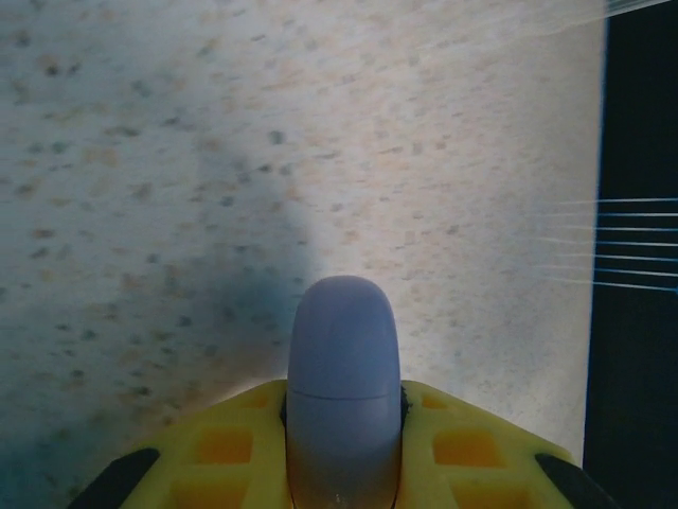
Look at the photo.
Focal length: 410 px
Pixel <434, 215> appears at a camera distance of 17 cm.
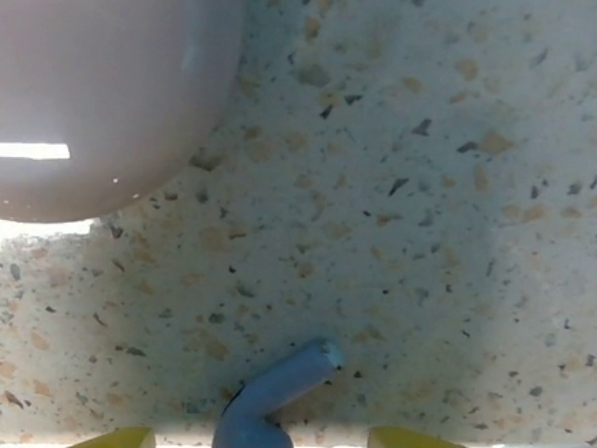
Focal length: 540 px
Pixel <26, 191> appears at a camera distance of 6 cm.
